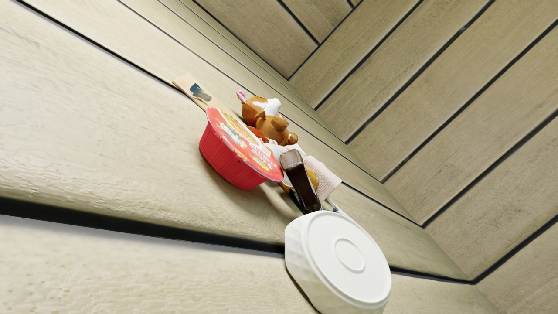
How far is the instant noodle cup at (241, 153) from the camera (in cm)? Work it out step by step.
Edge pixels: (207, 107), (280, 181)
Real size ≈ 19.5 cm
Size in pixels = √((280 - 207)² + (181 - 107)²) = 104 px
Focal length ≈ 400 px
Depth = focal length × real size / size in pixels = 400 × 19.5 / 104 = 75.0 cm
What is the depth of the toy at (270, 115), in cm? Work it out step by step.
Edge pixels: (236, 91), (297, 142)
Real size ≈ 22.2 cm
Size in pixels = √((297 - 236)² + (142 - 91)²) = 80 px
Depth = focal length × real size / size in pixels = 400 × 22.2 / 80 = 111.0 cm
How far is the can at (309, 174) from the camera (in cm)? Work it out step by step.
Edge pixels: (281, 182), (317, 179)
Real size ≈ 8.5 cm
Size in pixels = √((317 - 281)² + (182 - 179)²) = 36 px
Depth = focal length × real size / size in pixels = 400 × 8.5 / 36 = 94.4 cm
